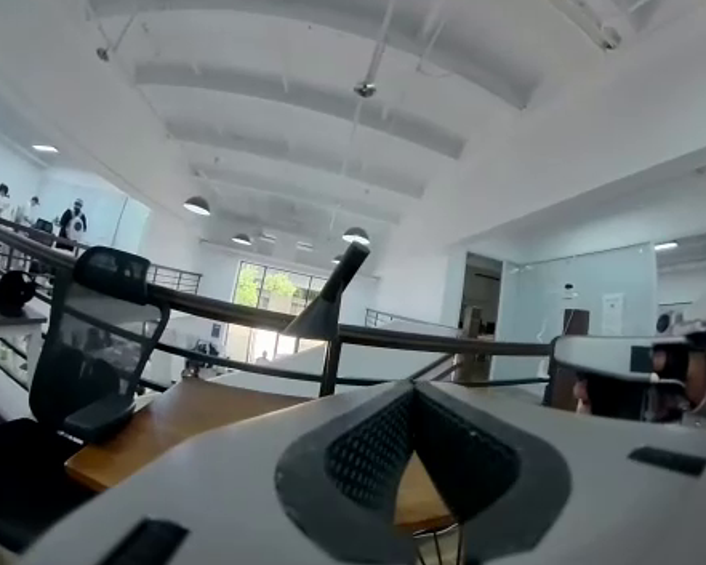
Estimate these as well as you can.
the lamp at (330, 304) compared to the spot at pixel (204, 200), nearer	The lamp at (330, 304)
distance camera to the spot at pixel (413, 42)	171 centimeters
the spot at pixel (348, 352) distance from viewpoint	257 centimeters
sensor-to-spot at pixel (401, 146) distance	361 centimeters
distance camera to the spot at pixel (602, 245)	228 centimeters
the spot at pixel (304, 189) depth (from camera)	588 centimeters
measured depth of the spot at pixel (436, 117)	281 centimeters
